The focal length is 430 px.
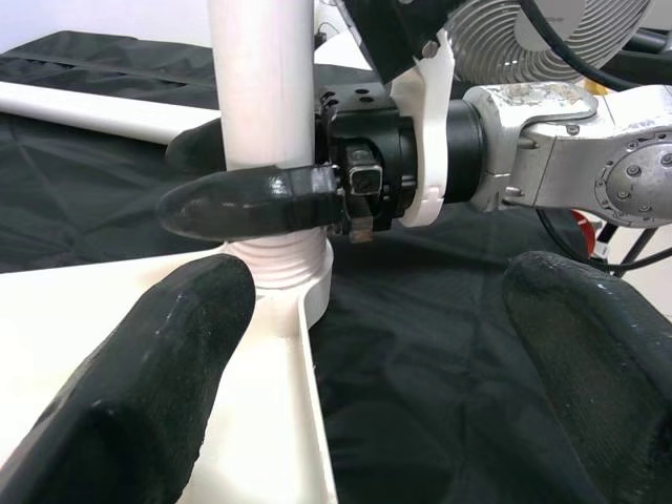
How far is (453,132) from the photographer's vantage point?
7.22 inches

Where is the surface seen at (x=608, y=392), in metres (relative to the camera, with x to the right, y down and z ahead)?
(0.043, 0.022, 0.067)

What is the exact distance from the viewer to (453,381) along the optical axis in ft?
0.719

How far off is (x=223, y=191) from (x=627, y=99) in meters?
0.176

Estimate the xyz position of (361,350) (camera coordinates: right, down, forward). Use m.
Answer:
(0.014, 0.052, 0.232)

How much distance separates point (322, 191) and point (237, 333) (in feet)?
0.279

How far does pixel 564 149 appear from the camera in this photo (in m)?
0.181

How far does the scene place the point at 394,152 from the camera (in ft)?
0.565

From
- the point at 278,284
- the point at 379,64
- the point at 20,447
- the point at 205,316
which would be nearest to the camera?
the point at 20,447

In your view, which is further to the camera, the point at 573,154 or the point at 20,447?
the point at 573,154

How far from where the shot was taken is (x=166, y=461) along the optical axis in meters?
0.064

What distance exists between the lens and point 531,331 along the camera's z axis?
0.093 metres

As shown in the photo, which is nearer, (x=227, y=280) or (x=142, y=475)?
(x=142, y=475)

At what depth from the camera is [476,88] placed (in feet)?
0.631

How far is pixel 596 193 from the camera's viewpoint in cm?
19.3

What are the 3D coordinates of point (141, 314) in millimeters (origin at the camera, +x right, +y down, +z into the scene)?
(-31, 10, 69)

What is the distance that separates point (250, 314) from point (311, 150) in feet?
0.321

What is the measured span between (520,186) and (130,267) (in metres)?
0.190

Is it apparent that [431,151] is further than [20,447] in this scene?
Yes

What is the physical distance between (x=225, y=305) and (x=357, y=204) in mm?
98

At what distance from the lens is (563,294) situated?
7.9 cm

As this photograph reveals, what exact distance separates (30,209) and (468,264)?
1.026 feet

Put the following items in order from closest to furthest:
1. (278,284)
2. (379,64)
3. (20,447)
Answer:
(20,447) → (379,64) → (278,284)
